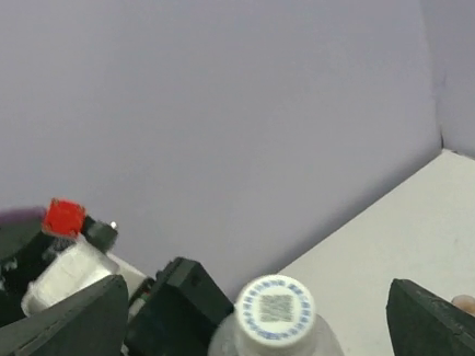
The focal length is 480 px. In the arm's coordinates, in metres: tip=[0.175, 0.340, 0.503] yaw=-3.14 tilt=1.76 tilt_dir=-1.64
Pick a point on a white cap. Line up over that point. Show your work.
White cap: at (274, 307)
Spot straight below the gripper: (286, 340)
Error right in the picture ≈ -0.002 m
Error up in the picture ≈ 0.012 m
Picture right, in the arm's axes = (cos(yaw), sin(yaw)) = (cos(-3.14), sin(-3.14)) = (-1.000, -0.002)
Picture up, in the arm's axes = (-sin(yaw), cos(yaw)) = (0.002, -1.000)
Move = error right · picture right + error up · picture up = -0.002 · (-1.000, -0.002) + 0.012 · (0.002, -1.000) = (0.002, -0.012) m
New position = tip + move = (0.175, 0.340) + (0.002, -0.012) = (0.177, 0.328) m
Distance to move = √(0.002² + (-0.012)²) = 0.012 m
Lined up already (within 0.02 m)? 0.012 < 0.02, so yes
